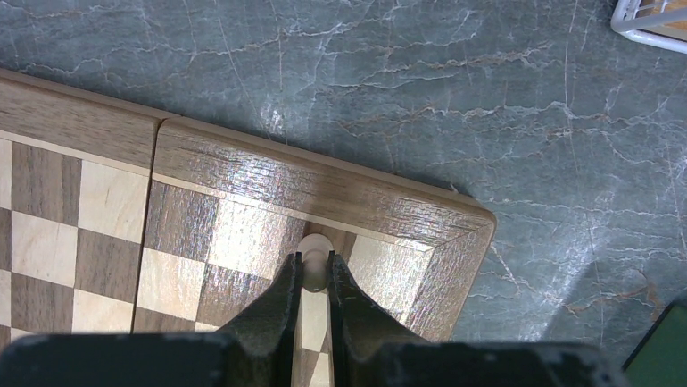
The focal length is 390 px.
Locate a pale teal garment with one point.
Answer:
Pale teal garment not visible.
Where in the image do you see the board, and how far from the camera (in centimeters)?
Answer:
(293, 179), 16 centimetres
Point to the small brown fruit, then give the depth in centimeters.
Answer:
Not in view.
